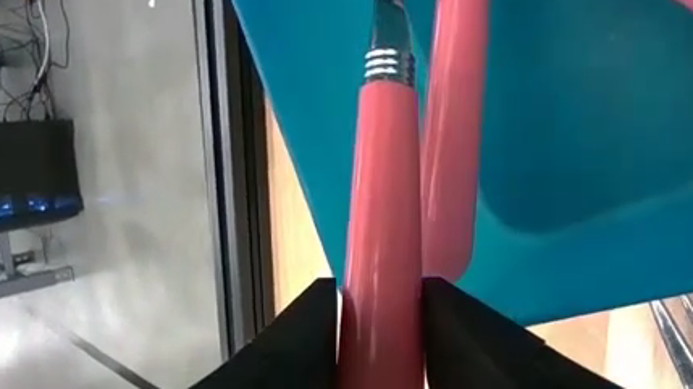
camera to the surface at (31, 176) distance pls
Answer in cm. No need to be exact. 234
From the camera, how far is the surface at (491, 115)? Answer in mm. 161
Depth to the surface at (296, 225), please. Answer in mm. 228
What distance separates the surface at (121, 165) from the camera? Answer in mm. 2185
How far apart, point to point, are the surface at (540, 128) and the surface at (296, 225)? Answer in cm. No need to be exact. 11
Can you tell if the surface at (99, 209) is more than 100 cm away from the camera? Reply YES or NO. YES
